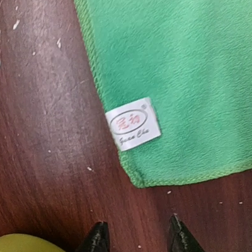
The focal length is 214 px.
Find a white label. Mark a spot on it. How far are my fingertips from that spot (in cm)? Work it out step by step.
Where the fingertips would meet: at (139, 231), depth ~ 9.2 cm
White label: at (133, 123), depth ~ 13.2 cm
Ahead = object depth - fingertip depth = 13.2 - 9.2 = 4.0 cm
Right of the fingertips ~ -0.3 cm
Down from the fingertips ~ -5.0 cm
Total distance = sqrt(ahead**2 + right**2 + down**2) = sqrt(4.0**2 + (-0.3)**2 + (-5.0)**2) = 6.4 cm
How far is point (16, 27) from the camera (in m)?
0.132
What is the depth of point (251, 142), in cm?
13.7
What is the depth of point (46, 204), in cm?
14.8
